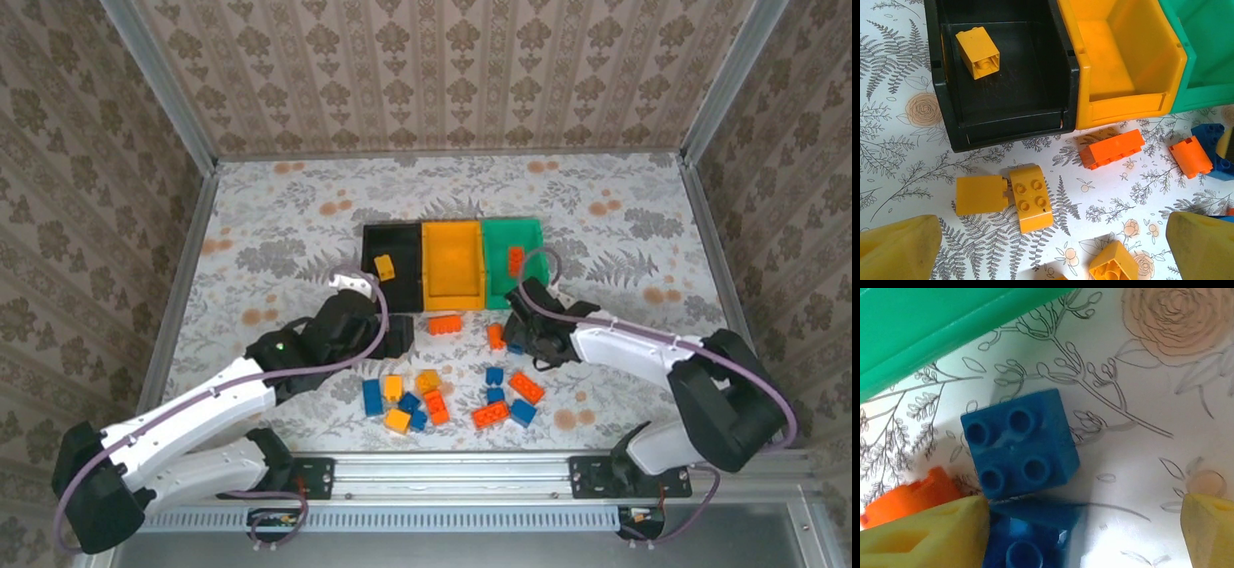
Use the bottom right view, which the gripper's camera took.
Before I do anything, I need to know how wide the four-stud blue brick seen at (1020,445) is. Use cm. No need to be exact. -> Something like 3 cm.
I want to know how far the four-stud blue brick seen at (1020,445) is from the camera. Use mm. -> Maybe 93 mm.
